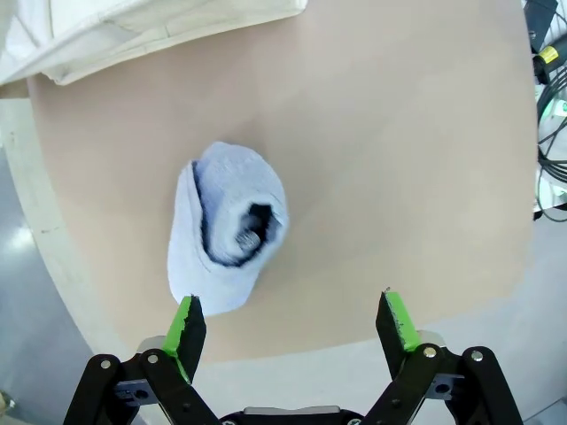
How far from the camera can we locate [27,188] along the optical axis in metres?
1.20

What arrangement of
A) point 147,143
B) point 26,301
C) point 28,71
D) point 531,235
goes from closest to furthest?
point 28,71 → point 147,143 → point 531,235 → point 26,301

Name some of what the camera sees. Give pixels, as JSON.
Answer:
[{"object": "light blue cone", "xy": [226, 235]}]

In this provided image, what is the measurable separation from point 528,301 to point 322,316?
5.735 ft

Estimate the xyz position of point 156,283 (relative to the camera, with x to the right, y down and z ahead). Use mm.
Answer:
(-152, 81, 362)

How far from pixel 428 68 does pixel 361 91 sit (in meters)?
0.08

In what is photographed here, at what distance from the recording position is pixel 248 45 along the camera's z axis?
0.27 meters

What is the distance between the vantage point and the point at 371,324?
0.39m

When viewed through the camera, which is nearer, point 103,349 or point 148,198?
point 148,198

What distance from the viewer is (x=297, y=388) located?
5.271 ft

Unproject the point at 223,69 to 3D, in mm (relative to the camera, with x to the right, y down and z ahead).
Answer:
(-55, -139, 278)

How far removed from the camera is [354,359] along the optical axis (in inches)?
60.57

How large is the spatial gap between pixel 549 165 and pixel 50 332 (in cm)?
235.3

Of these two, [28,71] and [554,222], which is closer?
[28,71]

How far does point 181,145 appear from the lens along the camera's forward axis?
30.4 centimetres

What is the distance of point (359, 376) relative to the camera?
158.9cm

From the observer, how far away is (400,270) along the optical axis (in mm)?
361

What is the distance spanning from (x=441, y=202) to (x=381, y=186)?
78mm
